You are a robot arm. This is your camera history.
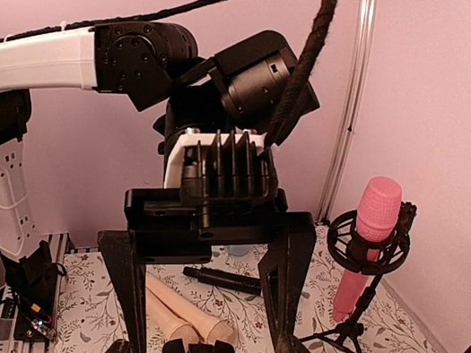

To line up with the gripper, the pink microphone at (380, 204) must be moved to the left in this image.
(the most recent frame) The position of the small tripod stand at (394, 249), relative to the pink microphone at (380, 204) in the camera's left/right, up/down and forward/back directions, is 0.04 m to the right, 0.05 m down and 0.03 m forward.
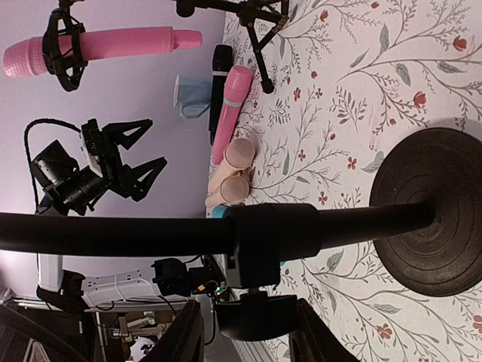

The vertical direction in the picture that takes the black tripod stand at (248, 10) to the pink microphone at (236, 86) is down.
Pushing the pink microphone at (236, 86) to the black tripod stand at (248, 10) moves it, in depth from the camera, closer
